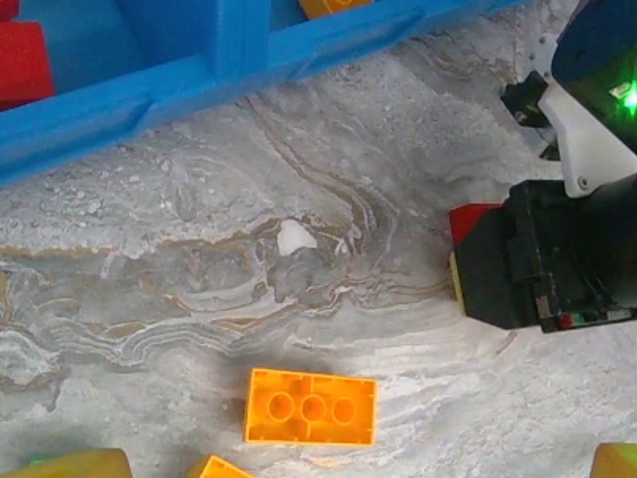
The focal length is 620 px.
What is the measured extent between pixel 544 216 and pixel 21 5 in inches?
9.76

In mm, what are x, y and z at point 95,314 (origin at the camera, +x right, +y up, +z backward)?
(-95, -33, -269)

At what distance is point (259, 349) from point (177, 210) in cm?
7.6

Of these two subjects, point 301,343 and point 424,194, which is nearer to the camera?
point 301,343

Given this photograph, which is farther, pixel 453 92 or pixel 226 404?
pixel 453 92

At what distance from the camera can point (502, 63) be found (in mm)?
413

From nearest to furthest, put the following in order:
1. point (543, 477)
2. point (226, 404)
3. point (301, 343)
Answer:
point (226, 404), point (301, 343), point (543, 477)

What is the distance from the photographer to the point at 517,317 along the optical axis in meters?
0.290

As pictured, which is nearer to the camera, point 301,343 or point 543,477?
point 301,343

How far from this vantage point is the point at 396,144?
0.360 m

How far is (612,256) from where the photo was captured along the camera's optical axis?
0.253 m

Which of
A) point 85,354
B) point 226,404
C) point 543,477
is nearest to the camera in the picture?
point 85,354

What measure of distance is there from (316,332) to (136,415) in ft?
0.308

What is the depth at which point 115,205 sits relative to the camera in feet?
0.926

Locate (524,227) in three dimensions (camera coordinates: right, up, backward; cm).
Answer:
(9.0, 0.5, -26.6)

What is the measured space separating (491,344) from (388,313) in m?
0.073

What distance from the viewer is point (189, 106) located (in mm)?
259

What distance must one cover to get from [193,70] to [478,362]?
22.5 cm

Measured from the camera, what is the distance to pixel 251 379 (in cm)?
27.0

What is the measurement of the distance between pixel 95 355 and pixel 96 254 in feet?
0.143

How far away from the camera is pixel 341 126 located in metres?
0.345

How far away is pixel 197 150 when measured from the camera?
0.305 metres

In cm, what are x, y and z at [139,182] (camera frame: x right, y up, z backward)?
(-8.2, 2.6, -28.9)
